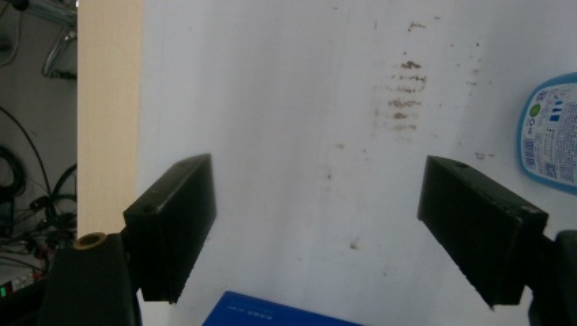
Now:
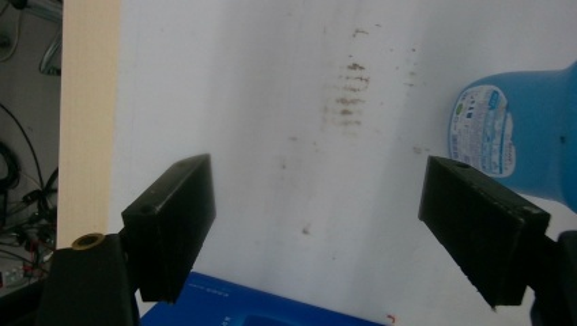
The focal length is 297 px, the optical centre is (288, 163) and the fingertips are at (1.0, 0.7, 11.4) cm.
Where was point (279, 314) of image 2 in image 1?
out of view
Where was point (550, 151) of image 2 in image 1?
out of view
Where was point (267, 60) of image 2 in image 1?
[309, 60]
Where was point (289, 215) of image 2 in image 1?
[335, 229]
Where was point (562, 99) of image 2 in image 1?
out of view
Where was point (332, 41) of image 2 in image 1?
[384, 37]
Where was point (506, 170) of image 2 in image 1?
out of view
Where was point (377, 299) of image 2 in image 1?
[432, 317]
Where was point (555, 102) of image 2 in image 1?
out of view
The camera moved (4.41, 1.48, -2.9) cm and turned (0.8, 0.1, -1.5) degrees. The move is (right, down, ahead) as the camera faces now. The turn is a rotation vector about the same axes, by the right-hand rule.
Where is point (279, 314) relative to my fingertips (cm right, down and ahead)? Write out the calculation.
Match in image 1: out of view, so can't triangulate
Depth ≈ 31.1 cm
Right of the camera ≈ -1.0 cm
Down from the camera ≈ 16.0 cm
From the fingertips = (right, down, depth) - fingertips = (-1.0, 16.0, 31.1) - (1.0, 0.7, 11.4) = (-2.0, 15.3, 19.7) cm
Would the fingertips close on that exact spot? no
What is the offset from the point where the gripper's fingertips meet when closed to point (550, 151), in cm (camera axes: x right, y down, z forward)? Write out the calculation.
Match in image 1: out of view, so can't triangulate
Depth ≈ 15.4 cm
Right of the camera = (x - centre x) * depth / focal length = (550 - 288) * 15.4 / 297 = 13.6 cm
Down from the camera = (y - centre y) * depth / focal length = (151 - 163) * 15.4 / 297 = -0.6 cm
From the fingertips = (right, down, depth) - fingertips = (13.6, -0.6, 15.4) - (1.0, 0.7, 11.4) = (12.6, -1.3, 4.0) cm
Would the fingertips close on that exact spot? no
